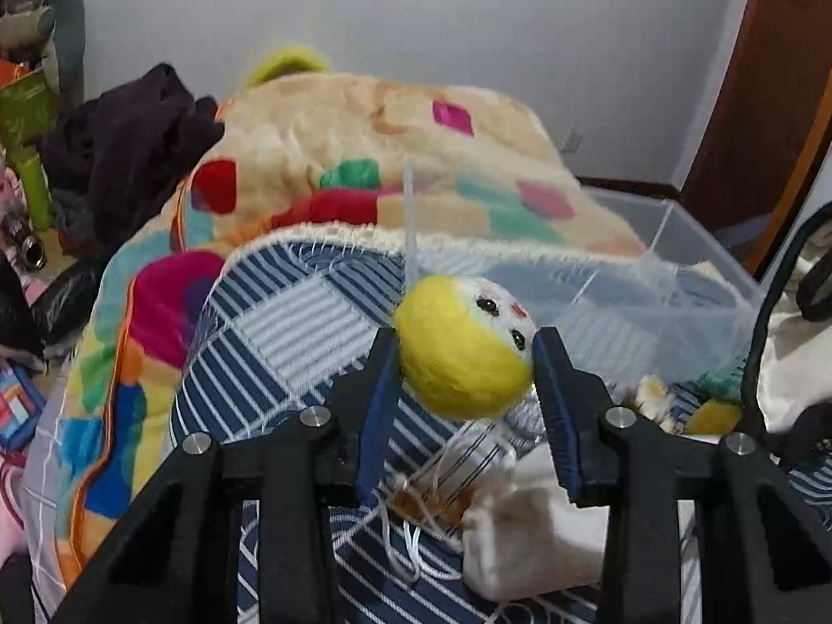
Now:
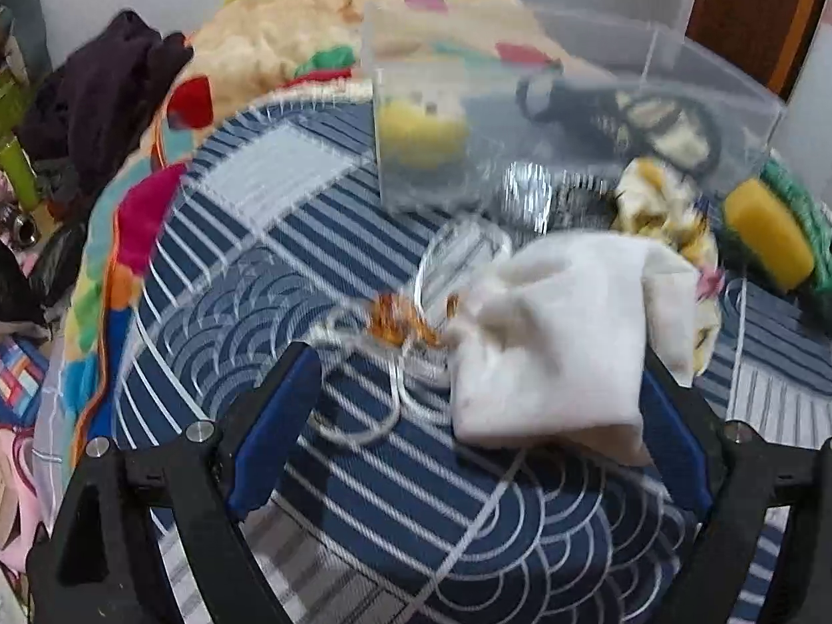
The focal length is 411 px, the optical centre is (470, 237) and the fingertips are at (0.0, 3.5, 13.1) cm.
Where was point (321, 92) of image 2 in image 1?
[350, 234]
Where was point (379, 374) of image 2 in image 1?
[398, 541]
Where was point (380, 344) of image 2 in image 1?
[400, 515]
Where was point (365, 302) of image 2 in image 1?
[387, 477]
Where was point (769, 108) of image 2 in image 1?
[737, 310]
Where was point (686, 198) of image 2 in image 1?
[666, 408]
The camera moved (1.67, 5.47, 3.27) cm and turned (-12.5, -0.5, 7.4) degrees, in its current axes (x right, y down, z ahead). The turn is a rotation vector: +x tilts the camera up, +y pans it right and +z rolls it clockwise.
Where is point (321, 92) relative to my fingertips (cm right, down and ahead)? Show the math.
In image 1: (350, 234)
Lens distortion: too large to triangulate
Depth ≈ 29.8 cm
Right of the camera ≈ -11.9 cm
Down from the camera ≈ -11.6 cm
From the fingertips = (right, down, depth) - fingertips = (-11.9, -11.6, 29.8) - (0.0, 3.5, 13.1) = (-11.9, -15.1, 16.7) cm
Would the fingertips close on that exact spot? no
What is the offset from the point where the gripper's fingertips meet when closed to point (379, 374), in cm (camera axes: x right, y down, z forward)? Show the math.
In image 1: (398, 541)
Lens distortion: noticeable, but triangulation still works here
With the camera's turn undone = (398, 541) rotated by (12.5, 0.5, -7.4) degrees = (440, 425)
Shift in x = 440 - 379 = 61 px
Pixels from centre = 440 - 470 = -30 px
Depth = (focal length · move right - pixels from centre · move ahead) / shift = (411 · 1.67 - (-30) · 3.27) / 61 = (686.37 - (-98.1)) / 61 = 784.47 / 61 = 12.9 cm
Right of the camera ≈ -3.0 cm
Down from the camera ≈ 4.6 cm
From the fingertips = (right, down, depth) - fingertips = (-3.0, 4.6, 12.9) - (0.0, 3.5, 13.1) = (-3.0, 1.1, -0.2) cm
Would the fingertips close on that exact spot? maybe
